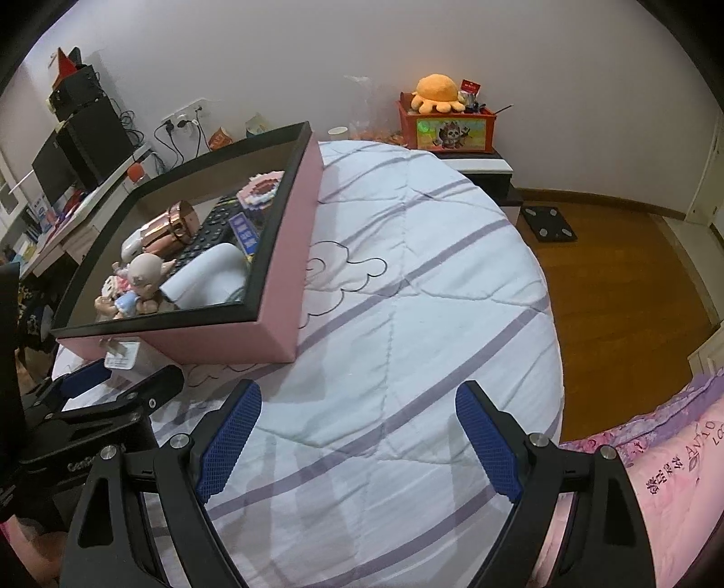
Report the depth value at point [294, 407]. 14.2 cm
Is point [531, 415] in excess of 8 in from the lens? no
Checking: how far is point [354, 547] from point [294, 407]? 8.2 cm
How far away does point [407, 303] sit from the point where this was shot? 16.5 cm
